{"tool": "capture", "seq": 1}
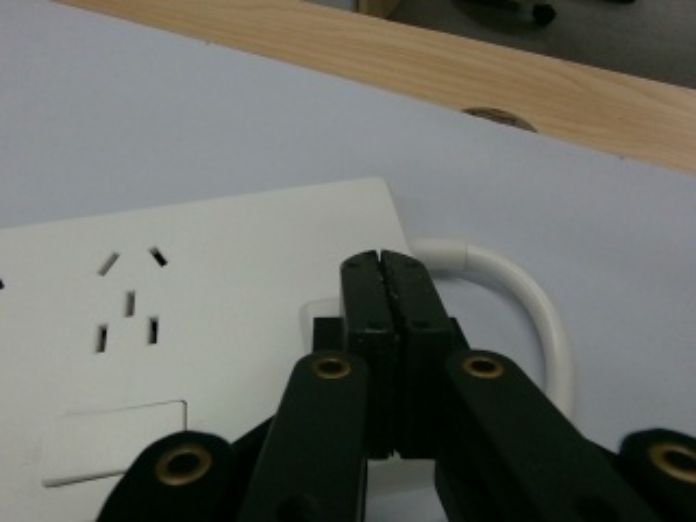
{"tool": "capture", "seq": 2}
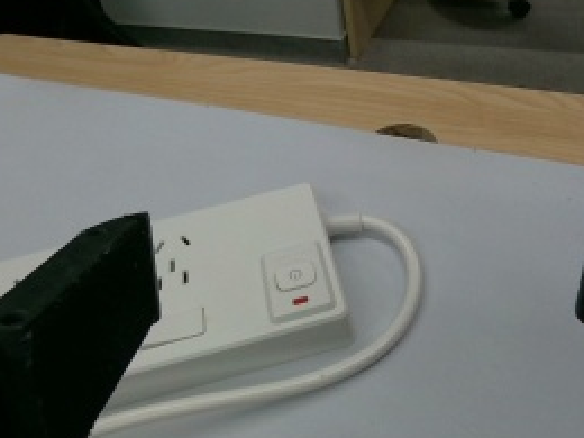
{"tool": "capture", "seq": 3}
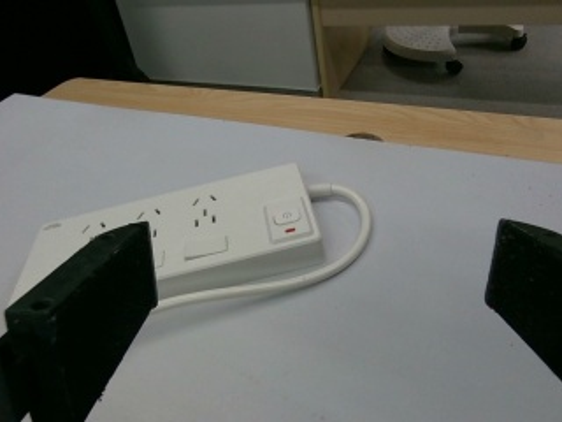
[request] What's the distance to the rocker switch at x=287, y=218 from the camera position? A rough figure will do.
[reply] 26 cm
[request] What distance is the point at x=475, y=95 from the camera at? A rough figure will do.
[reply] 147 cm
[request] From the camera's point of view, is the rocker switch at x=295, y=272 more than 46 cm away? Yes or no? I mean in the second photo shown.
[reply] no
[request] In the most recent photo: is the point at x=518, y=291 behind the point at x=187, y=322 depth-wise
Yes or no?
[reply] no
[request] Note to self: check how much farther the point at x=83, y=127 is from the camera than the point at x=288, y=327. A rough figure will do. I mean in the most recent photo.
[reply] 24 cm
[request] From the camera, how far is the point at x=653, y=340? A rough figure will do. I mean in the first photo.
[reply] 14 cm
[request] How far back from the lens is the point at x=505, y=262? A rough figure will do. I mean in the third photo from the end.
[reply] 15 cm
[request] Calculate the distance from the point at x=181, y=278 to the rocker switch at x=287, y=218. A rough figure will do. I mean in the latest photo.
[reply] 8 cm
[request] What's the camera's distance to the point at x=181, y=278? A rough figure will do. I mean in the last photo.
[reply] 25 cm
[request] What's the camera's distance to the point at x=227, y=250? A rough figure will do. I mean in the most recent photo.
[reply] 25 cm
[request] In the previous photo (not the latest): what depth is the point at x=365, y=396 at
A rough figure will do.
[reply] 21 cm
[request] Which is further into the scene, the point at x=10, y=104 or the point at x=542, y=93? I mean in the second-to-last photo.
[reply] the point at x=10, y=104
